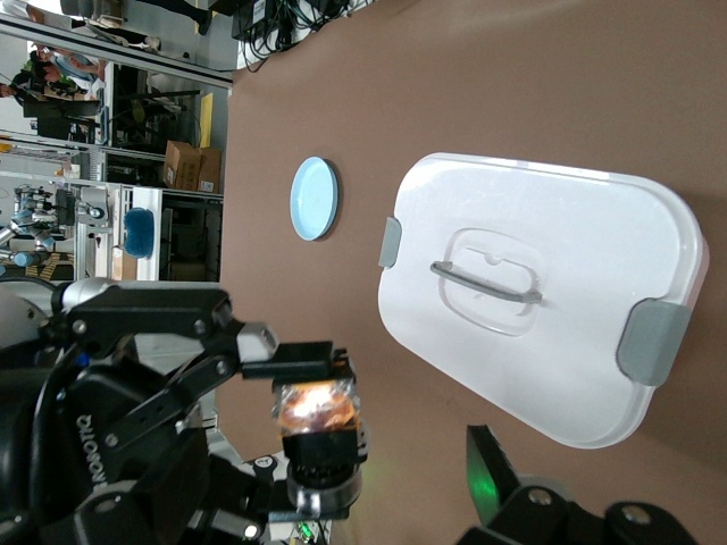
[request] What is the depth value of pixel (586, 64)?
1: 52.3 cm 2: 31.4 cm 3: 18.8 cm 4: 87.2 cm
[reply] 1
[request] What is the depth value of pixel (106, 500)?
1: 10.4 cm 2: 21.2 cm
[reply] 1
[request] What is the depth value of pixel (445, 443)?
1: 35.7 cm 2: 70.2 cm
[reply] 2
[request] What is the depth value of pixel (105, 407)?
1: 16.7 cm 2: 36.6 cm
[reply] 1
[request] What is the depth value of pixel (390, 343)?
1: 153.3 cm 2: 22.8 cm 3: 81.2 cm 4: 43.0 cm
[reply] 3
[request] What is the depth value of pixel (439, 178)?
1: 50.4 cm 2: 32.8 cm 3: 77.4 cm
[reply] 1
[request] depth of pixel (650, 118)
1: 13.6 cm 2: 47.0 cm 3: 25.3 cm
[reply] 2
